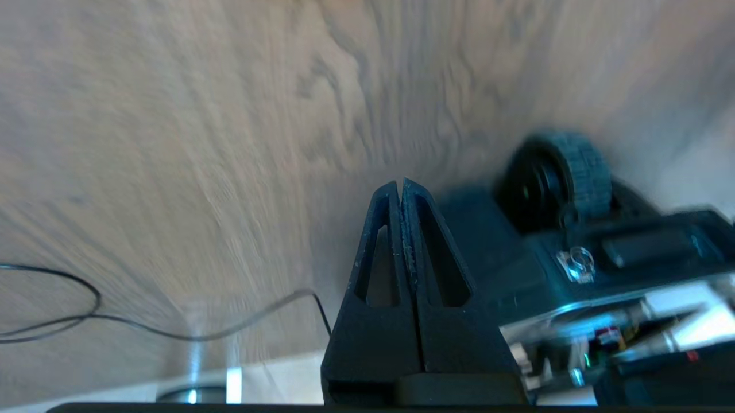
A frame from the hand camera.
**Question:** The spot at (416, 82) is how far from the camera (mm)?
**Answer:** 404 mm

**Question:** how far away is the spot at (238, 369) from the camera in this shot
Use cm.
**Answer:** 101.2 cm

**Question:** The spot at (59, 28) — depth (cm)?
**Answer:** 29.5 cm

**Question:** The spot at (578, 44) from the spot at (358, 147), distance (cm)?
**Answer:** 27.0 cm

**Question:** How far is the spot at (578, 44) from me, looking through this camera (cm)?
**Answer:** 40.5 cm

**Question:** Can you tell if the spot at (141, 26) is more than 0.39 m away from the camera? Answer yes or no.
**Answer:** No

